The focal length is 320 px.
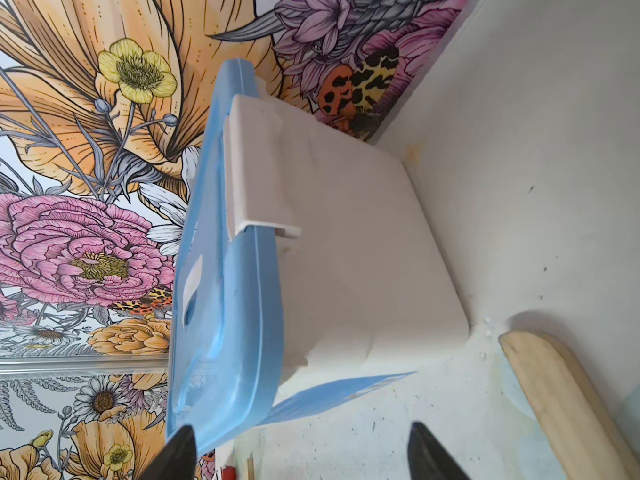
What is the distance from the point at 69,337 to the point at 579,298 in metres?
0.944

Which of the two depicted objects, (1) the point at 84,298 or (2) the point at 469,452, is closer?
(2) the point at 469,452

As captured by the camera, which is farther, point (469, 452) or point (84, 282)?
point (84, 282)

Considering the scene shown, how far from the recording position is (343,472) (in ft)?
1.170

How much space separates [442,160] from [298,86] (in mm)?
166

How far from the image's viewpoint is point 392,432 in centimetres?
30.0

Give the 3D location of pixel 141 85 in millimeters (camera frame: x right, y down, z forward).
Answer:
(-179, -143, 312)

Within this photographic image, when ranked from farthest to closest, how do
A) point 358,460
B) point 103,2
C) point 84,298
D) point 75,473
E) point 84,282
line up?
point 75,473, point 84,298, point 84,282, point 358,460, point 103,2

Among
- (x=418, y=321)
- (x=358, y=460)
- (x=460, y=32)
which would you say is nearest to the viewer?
(x=418, y=321)

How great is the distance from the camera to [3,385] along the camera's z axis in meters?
0.739

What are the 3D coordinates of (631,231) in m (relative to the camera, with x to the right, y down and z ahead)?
(0.163, -0.003, 0.178)

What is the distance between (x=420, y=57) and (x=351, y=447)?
15.70 inches

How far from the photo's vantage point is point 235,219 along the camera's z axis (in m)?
0.165

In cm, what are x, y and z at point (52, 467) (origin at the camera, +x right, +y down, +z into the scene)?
(-65.7, 51.9, 70.3)

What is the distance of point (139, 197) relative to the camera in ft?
1.397

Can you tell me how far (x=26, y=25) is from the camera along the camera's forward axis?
0.255 metres

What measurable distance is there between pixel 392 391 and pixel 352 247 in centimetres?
17.2

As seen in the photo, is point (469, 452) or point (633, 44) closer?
point (633, 44)

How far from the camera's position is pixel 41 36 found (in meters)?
0.263

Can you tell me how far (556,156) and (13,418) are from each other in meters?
1.142

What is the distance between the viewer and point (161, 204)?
0.444 m

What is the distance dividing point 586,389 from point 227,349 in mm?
192

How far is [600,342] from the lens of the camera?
181mm
